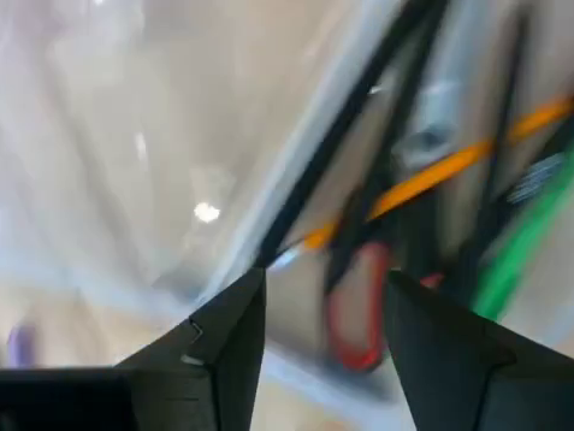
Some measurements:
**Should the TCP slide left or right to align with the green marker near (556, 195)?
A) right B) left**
A

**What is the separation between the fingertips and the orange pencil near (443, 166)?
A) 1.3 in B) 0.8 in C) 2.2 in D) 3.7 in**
D

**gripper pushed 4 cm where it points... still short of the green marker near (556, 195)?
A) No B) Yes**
B

